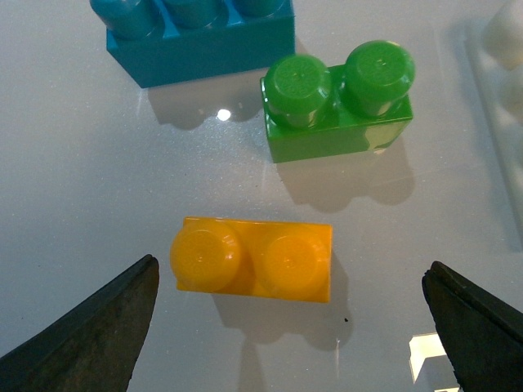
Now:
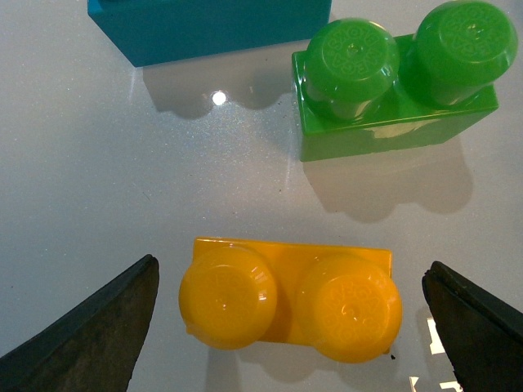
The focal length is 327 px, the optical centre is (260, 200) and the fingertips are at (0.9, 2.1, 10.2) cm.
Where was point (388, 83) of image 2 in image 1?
[323, 100]
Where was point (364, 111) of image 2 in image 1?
[312, 121]
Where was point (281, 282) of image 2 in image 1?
[247, 249]
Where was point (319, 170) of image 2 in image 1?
[290, 170]
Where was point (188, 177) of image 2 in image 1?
[183, 176]
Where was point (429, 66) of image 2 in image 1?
[353, 88]
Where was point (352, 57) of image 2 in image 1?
[295, 82]
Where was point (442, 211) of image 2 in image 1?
[389, 203]
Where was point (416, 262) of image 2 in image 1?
[368, 245]
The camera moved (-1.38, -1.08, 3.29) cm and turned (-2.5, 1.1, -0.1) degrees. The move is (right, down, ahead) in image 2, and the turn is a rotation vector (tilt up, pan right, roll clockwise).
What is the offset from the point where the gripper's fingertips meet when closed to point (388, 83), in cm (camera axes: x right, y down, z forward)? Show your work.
Same point in image 1: (323, 100)
Lens distortion: small
With the camera's turn undone = (323, 100) rotated by (2.5, -1.1, 0.1) degrees = (318, 85)
Parallax in x = 318 − 388 = -70 px
Pixels from centre = 318 − 260 = 58 px
Depth = (focal length × move right − pixels from centre × move ahead) ÷ parallax = (327 × (-1.38) − 58 × 3.29) ÷ (-70) = (-451.26 − 190.82) ÷ (-70) = -642.08 ÷ (-70) = 9.2 cm
Right of the camera = (x − centre x) × depth ÷ focal length = (388 − 260) × 9.2 ÷ 327 = 3.6 cm
Down from the camera = (y − centre y) × depth ÷ focal length = (83 − 200) × 9.2 ÷ 327 = -3.3 cm
From the fingertips = (right, down, depth) − fingertips = (3.6, -3.3, 9.2) − (0.9, 2.1, 10.2) = (2.7, -5.4, -1.0) cm
If I closed now, would that point be between the fingertips? no
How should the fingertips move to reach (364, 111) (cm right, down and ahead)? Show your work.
Same point in image 1: (312, 121)
Lens distortion: small
With the camera's turn undone = (312, 121) rotated by (2.5, -1.1, 0.1) degrees = (306, 106)
Parallax in x = 306 − 364 = -58 px
Pixels from centre = 306 − 260 = 46 px
Depth = (focal length × move right − pixels from centre × move ahead) ÷ parallax = (327 × (-1.38) − 46 × 3.29) ÷ (-58) = (-451.26 − 151.34) ÷ (-58) = -602.6 ÷ (-58) = 10.4 cm
Right of the camera = (x − centre x) × depth ÷ focal length = (364 − 260) × 10.4 ÷ 327 = 3.3 cm
Down from the camera = (y − centre y) × depth ÷ focal length = (111 − 200) × 10.4 ÷ 327 = -2.8 cm
From the fingertips = (right, down, depth) − fingertips = (3.3, -2.8, 10.4) − (0.9, 2.1, 10.2) = (2.4, -4.9, 0.2) cm
If I closed now, would that point be between the fingertips? no
